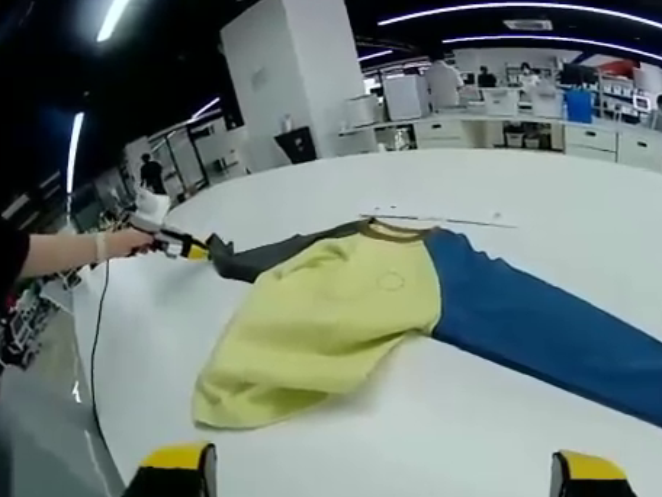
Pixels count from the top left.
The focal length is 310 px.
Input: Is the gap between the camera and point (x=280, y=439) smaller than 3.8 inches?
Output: No.
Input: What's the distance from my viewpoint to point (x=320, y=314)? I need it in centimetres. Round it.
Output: Roughly 31 centimetres.
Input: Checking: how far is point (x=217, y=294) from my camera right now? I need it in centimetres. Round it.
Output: Depth: 49 centimetres.
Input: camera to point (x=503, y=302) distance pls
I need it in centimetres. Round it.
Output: 27 centimetres.
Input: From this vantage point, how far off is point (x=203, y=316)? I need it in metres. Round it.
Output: Its depth is about 0.44 metres.
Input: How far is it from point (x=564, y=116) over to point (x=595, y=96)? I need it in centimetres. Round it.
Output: About 399 centimetres, straight-line.
